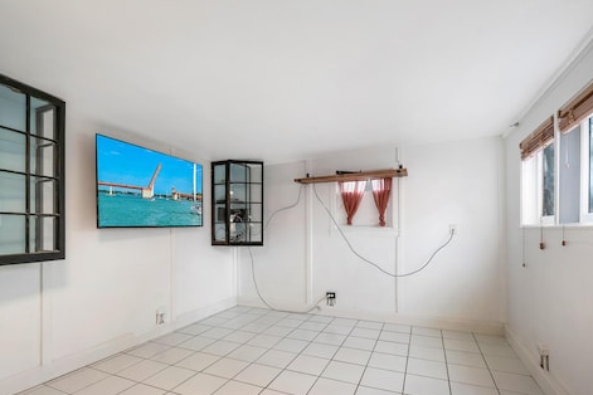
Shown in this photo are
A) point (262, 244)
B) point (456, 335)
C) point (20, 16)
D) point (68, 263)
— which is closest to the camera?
point (20, 16)

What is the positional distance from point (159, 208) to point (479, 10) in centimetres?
328

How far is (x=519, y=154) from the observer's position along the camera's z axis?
296 cm

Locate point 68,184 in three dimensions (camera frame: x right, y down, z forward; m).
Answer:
(-2.07, -0.11, 2.65)

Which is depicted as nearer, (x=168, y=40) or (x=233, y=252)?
(x=168, y=40)

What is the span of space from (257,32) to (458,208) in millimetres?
3144

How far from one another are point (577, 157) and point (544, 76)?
63 cm

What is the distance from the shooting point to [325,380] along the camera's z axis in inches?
92.7

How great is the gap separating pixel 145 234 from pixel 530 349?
160 inches

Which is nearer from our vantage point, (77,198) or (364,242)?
(77,198)

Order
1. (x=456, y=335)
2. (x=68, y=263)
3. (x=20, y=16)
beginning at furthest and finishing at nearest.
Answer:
(x=456, y=335)
(x=68, y=263)
(x=20, y=16)

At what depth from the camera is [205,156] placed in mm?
4234

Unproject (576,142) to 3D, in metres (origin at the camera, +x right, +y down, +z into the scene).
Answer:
(1.96, -0.38, 2.07)

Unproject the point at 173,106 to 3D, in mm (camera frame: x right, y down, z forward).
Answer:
(-1083, -788, 2603)

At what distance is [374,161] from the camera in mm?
4039

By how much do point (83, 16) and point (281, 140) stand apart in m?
2.23

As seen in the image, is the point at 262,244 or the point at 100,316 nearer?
the point at 100,316

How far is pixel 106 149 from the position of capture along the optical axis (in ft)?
9.17

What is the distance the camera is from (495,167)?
137 inches

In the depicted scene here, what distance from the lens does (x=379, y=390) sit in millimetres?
2207

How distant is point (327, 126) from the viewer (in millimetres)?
3118

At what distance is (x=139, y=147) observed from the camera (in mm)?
3101

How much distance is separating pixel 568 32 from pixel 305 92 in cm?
159
